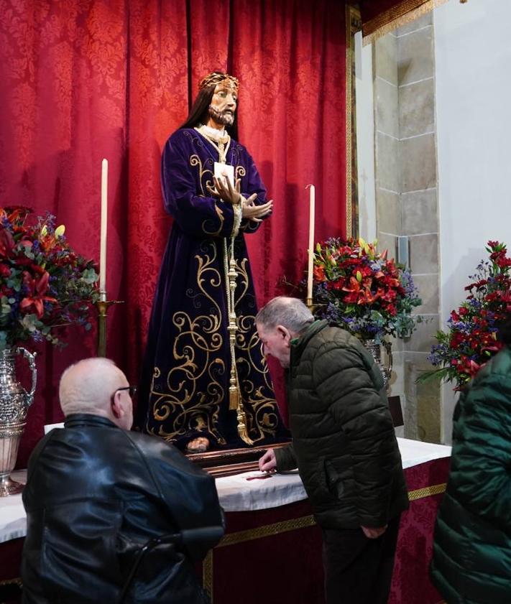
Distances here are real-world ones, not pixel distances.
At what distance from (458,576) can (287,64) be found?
3.41m

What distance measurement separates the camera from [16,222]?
2.32 metres

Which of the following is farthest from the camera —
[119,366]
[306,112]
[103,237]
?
[306,112]

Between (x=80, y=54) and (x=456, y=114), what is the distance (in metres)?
2.79

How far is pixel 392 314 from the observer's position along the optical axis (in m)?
3.58

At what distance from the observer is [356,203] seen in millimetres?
4387

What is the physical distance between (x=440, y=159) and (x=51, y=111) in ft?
9.65

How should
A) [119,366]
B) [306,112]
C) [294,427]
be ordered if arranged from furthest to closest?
[306,112] → [119,366] → [294,427]

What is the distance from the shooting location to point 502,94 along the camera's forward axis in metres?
4.30

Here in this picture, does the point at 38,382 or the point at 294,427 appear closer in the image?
the point at 294,427

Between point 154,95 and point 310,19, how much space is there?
1.46m

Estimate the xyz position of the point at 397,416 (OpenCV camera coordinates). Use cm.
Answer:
(87, 71, 371)

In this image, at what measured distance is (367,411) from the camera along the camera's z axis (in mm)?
2051

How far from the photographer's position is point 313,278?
3758 mm

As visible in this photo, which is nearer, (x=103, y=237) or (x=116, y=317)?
(x=103, y=237)

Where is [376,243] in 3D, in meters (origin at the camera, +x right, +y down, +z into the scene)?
(0.78, -0.38, 3.88)

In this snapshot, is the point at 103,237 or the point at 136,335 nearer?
the point at 103,237

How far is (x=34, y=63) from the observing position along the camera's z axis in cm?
301

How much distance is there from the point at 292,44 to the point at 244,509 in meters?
3.11

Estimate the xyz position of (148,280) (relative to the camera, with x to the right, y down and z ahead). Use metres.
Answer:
(-0.59, -0.12, 3.29)

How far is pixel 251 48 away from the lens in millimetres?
3863

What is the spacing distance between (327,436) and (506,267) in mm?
2274

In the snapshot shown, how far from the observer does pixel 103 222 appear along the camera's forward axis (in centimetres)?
265
